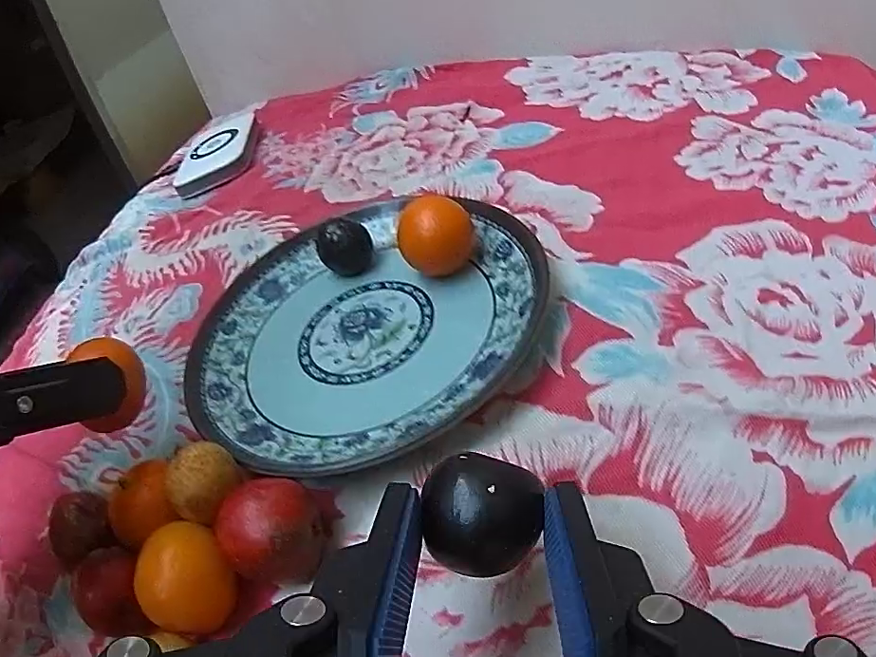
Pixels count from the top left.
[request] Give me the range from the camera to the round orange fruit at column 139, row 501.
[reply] About 16.0 centimetres from the camera.
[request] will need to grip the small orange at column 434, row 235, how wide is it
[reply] About 3.1 centimetres, judging by the image.
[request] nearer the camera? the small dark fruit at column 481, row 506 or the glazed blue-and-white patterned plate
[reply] Looks like the small dark fruit.
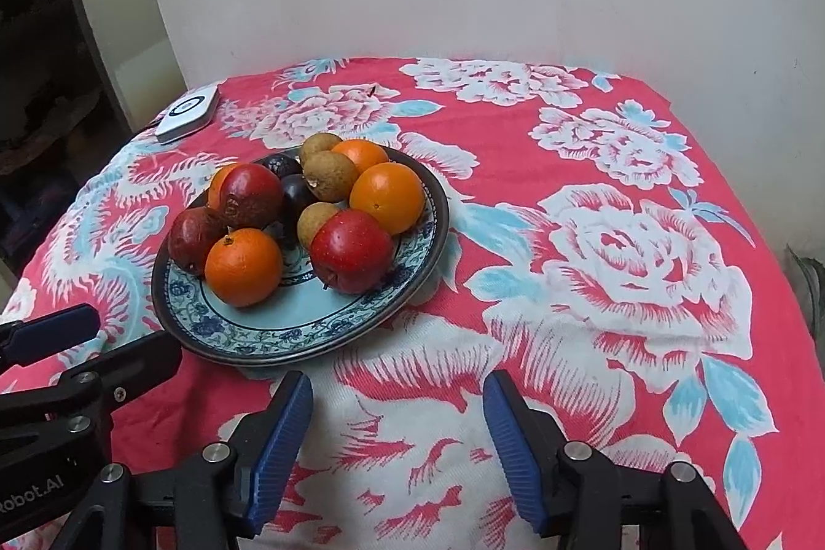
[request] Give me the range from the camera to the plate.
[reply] About 14.6 centimetres from the camera.
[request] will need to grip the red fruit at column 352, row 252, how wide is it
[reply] About 3.1 centimetres, judging by the image.
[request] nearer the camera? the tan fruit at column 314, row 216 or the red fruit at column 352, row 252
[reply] Looks like the red fruit.
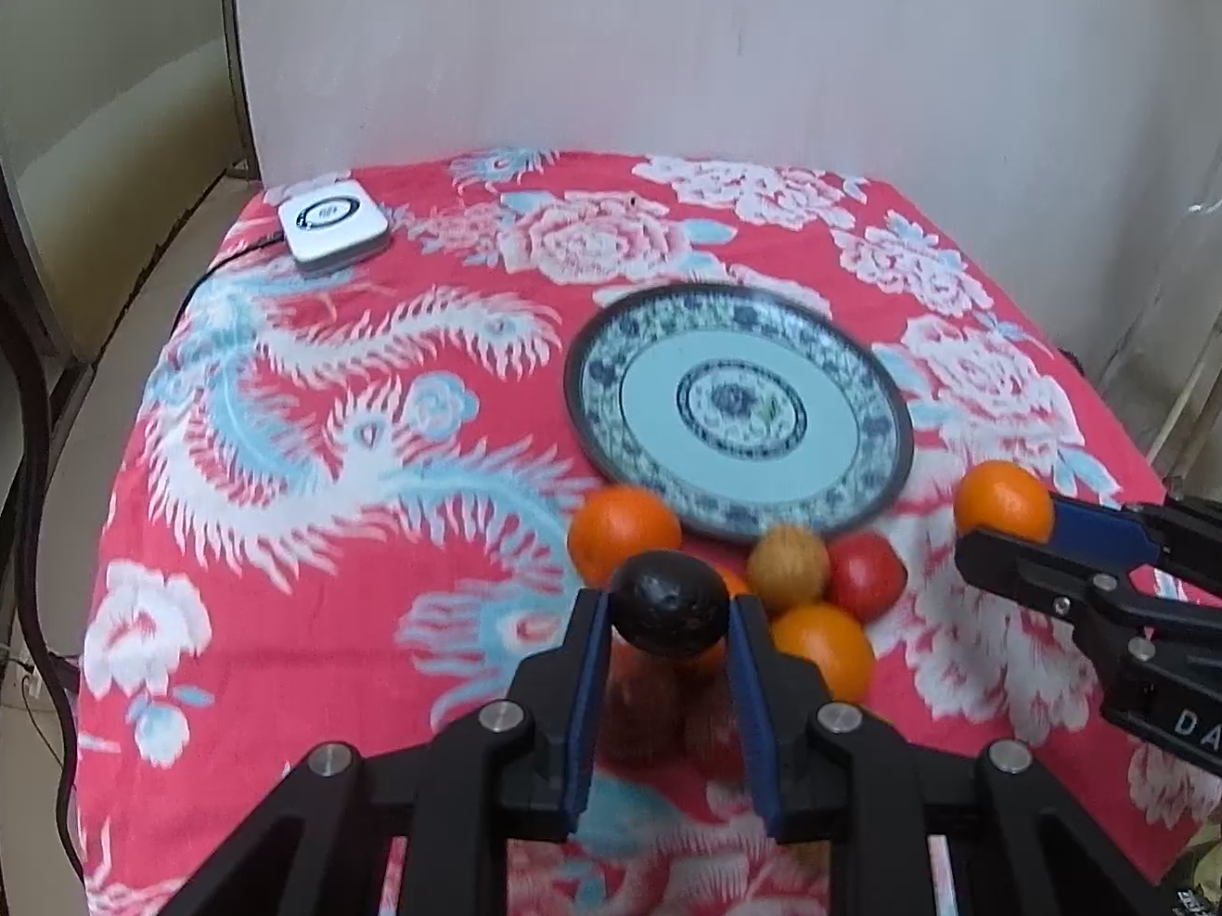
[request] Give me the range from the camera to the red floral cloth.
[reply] About 19.1 centimetres from the camera.
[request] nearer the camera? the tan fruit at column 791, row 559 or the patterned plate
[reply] Looks like the tan fruit.
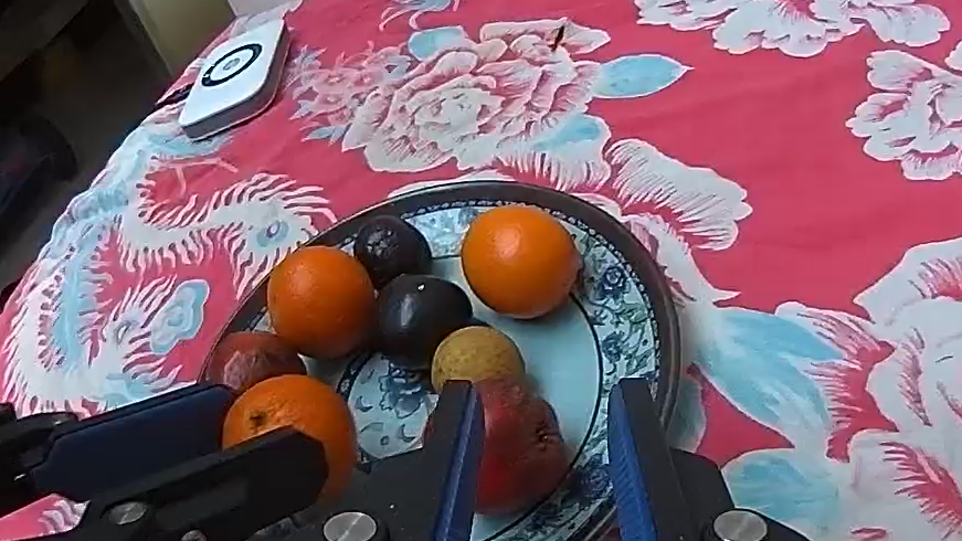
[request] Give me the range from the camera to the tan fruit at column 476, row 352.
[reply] About 16.6 centimetres from the camera.
